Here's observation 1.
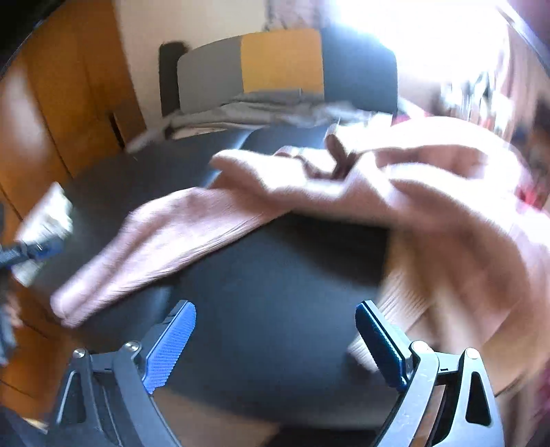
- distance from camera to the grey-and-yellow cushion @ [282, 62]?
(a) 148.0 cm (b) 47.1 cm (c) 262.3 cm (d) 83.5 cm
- d
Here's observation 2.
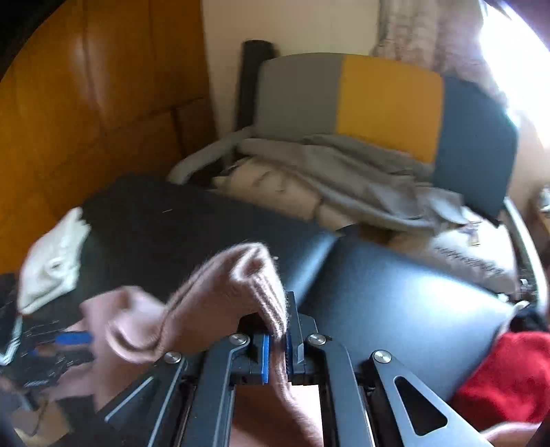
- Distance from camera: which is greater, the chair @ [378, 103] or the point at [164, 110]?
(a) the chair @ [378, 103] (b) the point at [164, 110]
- b
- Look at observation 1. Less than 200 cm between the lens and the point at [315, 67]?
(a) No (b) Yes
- b
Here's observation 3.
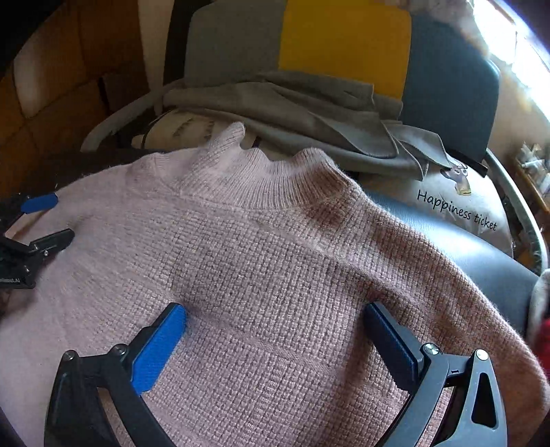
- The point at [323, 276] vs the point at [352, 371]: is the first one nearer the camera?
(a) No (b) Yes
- a
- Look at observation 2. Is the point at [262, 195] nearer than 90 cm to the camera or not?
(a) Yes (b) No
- a
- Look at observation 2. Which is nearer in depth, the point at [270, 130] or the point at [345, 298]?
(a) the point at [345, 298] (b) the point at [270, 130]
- a
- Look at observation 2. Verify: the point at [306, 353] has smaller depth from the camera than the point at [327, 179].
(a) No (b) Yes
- b
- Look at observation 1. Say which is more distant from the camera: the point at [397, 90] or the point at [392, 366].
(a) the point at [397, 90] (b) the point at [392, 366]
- a
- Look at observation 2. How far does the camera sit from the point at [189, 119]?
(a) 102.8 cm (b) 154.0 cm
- a
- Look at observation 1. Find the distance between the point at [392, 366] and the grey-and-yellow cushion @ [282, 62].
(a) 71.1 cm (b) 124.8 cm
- b
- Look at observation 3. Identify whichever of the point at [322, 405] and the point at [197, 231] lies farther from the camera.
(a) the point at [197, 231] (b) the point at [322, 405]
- a
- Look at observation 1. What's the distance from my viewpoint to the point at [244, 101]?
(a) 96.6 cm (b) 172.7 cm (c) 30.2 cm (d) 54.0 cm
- a
